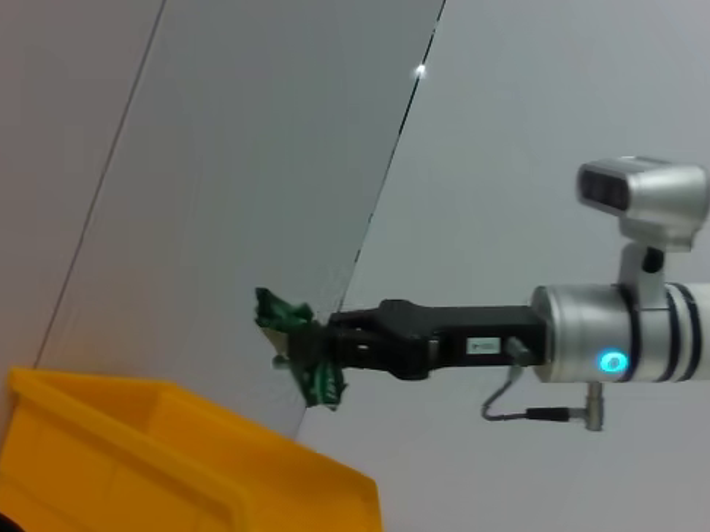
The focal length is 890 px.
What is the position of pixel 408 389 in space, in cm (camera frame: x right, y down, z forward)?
(5.2, 12.1, 87.2)

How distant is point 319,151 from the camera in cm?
77.0

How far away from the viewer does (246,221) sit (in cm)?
69.6

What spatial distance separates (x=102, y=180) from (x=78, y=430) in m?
0.150

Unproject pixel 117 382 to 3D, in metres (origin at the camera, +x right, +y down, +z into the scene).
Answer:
(-0.155, 0.076, 0.585)

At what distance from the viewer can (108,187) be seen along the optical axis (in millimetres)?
546

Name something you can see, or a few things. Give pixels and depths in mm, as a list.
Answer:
- yellow trash can (176, 478): 456 mm

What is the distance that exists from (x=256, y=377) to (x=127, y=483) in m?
0.321

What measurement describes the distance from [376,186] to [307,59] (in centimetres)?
21.7

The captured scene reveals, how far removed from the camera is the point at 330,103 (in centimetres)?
76.3

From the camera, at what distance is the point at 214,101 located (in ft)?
2.012

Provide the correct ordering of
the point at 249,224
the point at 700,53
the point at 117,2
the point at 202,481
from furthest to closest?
1. the point at 700,53
2. the point at 249,224
3. the point at 117,2
4. the point at 202,481

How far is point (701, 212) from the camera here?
46.0cm

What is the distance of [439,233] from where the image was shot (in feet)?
2.894

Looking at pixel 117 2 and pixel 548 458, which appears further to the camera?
pixel 548 458

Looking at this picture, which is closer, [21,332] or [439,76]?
[21,332]

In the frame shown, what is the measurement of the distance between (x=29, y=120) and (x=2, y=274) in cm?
8.6

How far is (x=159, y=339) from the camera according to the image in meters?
0.641
